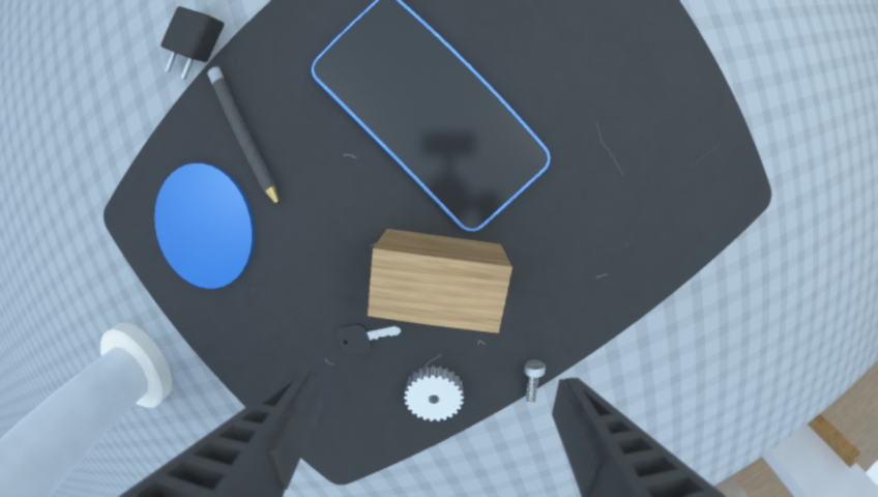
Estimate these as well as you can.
Is the pen at pixel <242, 134> sitting left or right of the fingertips? Use a full sentence.
Answer:
Relative to the gripper, the pen at pixel <242, 134> is on the left.
left or right of the gripper, the plug at pixel <191, 36>? Use a full sentence.
Answer:
To line up with the plug at pixel <191, 36>, the gripper must shift left.
does the gripper's pointing line pass within 49 mm of the bolt at pixel <532, 381>
Reply YES or NO.
Answer:
NO
Estimate the gripper-frame move that brings the fingertips to the coaster at pixel <204, 225>. Use millimeters. No need to be exact. Use a full sentence.
Answer:
The hand-frame displacement from the fingertips to the coaster at pixel <204, 225> is 177 mm left, 25 mm up and 146 mm forward.
From the wrist camera's point of view, how high or low is the block at pixel <439, 281> relative to the gripper's aim, in millimeters? No need to be exact. Use a full sentence.
Answer:
Aligning the fingers with the block at pixel <439, 281>, as seen in the wrist camera, takes a vertical move of 2 mm up.
Say how the jaws should travel, in their own frame, to arrive at the phone at pixel <431, 112>. Use millimeters. No need to be exact. Use a full sentence.
Answer:
To land the fingertips on the phone at pixel <431, 112>, translate the gripper 6 mm left, 95 mm up and 139 mm forward.
What is the depth gap between the gripper fingertips and the plug at pixel <191, 36>, along the approach direction only, in millimeters? No need to be exact. Use a full sentence.
Answer:
The along-axis distance from the fingertips to the plug at pixel <191, 36> works out to 123 mm.
left/right distance from the fingertips to the key at pixel <361, 337>
Use millimeters. No need to be exact. Use a full sentence.
Answer:
With respect to the gripper tips, the lateral displacement of the key at pixel <361, 337> is 58 mm left.
